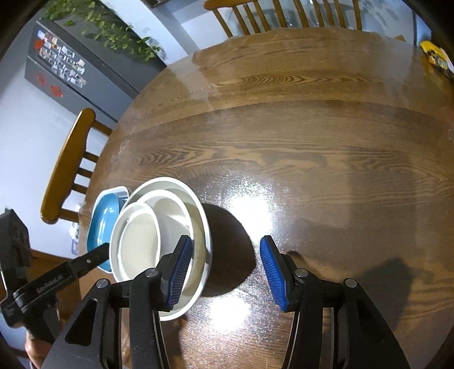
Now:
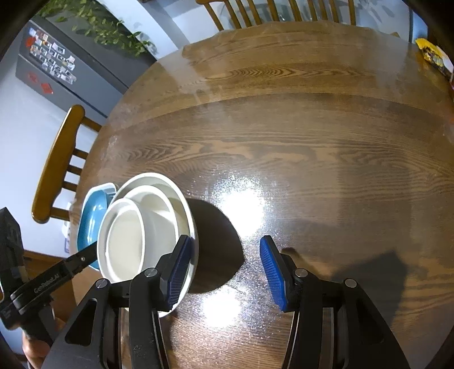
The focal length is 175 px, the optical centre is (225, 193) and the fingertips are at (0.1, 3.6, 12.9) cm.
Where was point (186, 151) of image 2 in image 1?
[199, 156]
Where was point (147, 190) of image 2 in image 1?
[161, 194]
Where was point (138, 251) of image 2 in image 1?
[152, 254]
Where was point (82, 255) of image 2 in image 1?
[88, 256]
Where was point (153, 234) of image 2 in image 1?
[168, 238]
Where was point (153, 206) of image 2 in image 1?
[168, 210]
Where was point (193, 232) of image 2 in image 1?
[208, 237]
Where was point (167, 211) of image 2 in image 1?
[182, 216]
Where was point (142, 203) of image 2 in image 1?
[156, 207]
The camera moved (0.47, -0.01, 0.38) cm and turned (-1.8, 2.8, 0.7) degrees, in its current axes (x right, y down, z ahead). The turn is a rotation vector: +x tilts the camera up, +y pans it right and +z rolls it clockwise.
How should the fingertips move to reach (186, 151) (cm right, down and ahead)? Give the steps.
Match in image 1: (199, 156)
Lens distortion: small
With the camera's turn undone = (199, 156) rotated by (1.8, -2.8, -0.7) degrees = (189, 150)
Disparity in x = 189 − 186 = 3 px, too small to triangulate
Depth ≈ 22.3 cm
Right of the camera ≈ -5.1 cm
Down from the camera ≈ -5.6 cm
From the fingertips = (right, down, depth) − fingertips = (-5.1, -5.6, 22.3) − (0.1, 3.6, 12.9) = (-5.2, -9.2, 9.4) cm
Is that point where the fingertips would close? no
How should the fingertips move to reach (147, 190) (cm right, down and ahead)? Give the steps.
Match in image 1: (161, 194)
Lens distortion: small
With the camera's turn undone = (161, 194) rotated by (1.8, -2.8, -0.7) degrees = (151, 189)
Disparity in x = 151 − 147 = 4 px, too small to triangulate
Depth ≈ 15.2 cm
Right of the camera ≈ -7.3 cm
Down from the camera ≈ -0.3 cm
From the fingertips = (right, down, depth) − fingertips = (-7.3, -0.3, 15.2) − (0.1, 3.6, 12.9) = (-7.4, -3.9, 2.3) cm
Is that point where the fingertips would close? no
